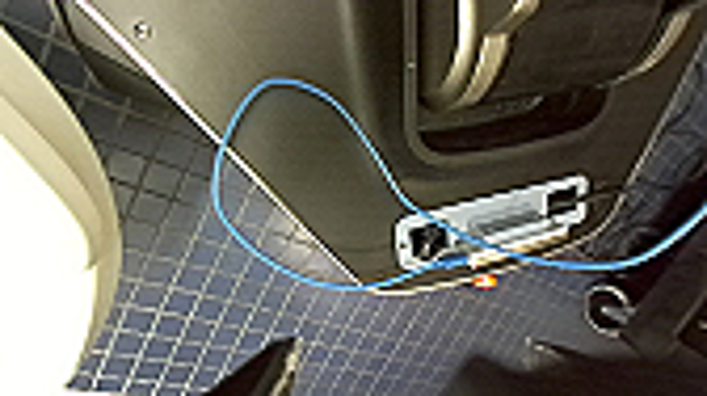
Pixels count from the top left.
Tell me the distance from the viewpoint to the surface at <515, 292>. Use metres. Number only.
0.933
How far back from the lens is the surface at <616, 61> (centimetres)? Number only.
26.9
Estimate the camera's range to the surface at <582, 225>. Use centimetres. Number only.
41.0
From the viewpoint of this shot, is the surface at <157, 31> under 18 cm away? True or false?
False.
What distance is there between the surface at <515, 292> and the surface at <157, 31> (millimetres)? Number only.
931
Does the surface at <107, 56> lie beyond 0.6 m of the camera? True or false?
False.
